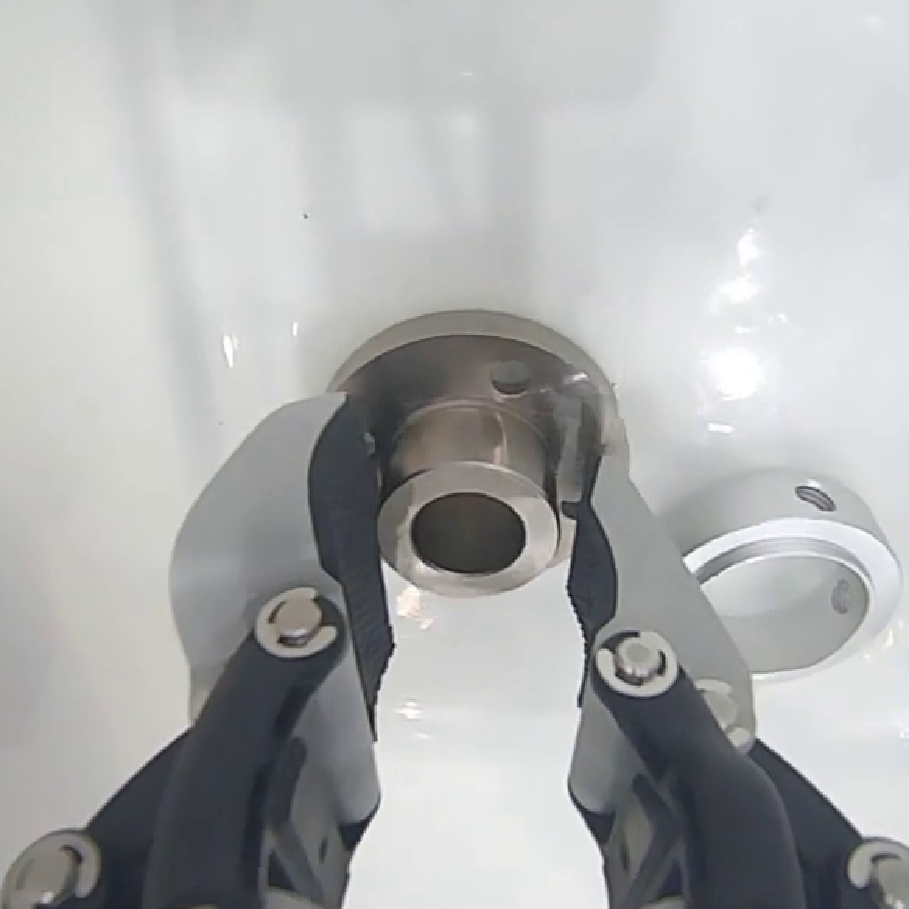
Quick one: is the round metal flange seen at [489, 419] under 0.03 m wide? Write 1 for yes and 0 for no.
0
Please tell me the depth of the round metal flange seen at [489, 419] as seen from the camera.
121 mm
